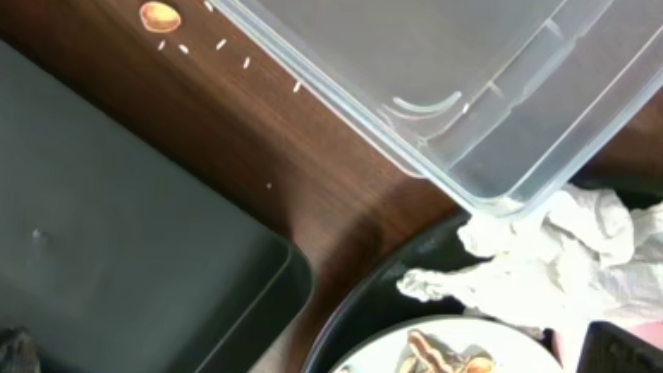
(1) From the camera's view, is the gripper positioned to the right of the white tissue? (Y/N)
Solution: N
(2) Would the gripper fingertips overshoot the white tissue given a forward move of 32 cm? (Y/N)
Solution: Y
